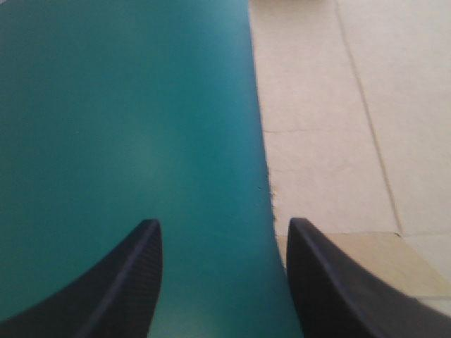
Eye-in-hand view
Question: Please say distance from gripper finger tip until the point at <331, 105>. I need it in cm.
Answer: around 25cm

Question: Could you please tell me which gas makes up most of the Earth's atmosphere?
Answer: Nitrogen makes up most of the Earth's atmosphere.

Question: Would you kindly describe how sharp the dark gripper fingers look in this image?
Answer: The dark gripper fingers look soft and blurry.

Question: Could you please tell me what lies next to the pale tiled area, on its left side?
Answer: A smooth teal surface

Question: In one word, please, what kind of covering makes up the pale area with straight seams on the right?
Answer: Tiles

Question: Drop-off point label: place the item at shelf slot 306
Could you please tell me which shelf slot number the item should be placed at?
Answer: The item should be placed at shelf slot 306.

